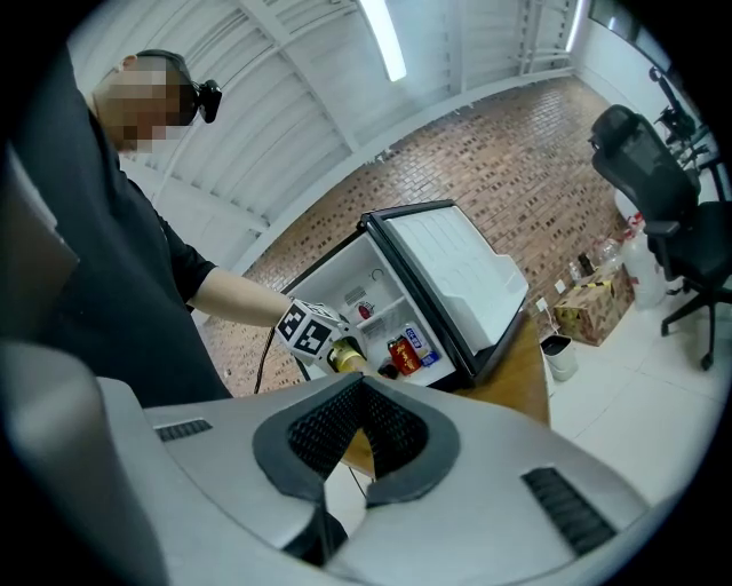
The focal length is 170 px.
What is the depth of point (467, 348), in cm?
35.0
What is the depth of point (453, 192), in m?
1.416
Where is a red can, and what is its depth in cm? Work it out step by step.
Position in the image: (405, 358)
Endpoints: (395, 339), (412, 373)
Span in the image = √((412 − 395)² + (373 − 339)²) = 38 px
True span ≈ 11.4 cm
Distance = focal length × true span / span in the image = 170 × 11.4 / 38 = 51.0 cm
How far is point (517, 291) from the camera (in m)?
0.457
